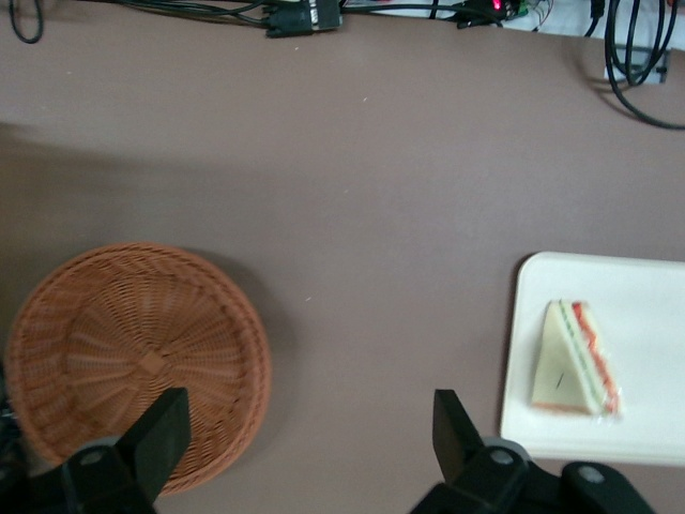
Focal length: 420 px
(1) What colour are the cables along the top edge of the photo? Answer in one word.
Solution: Black
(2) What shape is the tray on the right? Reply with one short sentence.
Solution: It is rectangular with rounded corners.
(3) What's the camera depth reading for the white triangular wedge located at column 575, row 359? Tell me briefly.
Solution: 18.9 inches or so.
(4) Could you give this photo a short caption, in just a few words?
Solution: Wicker basket and sandwich on a tray
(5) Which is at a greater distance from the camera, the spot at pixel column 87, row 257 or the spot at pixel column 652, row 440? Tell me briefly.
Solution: The spot at pixel column 652, row 440, by depth.
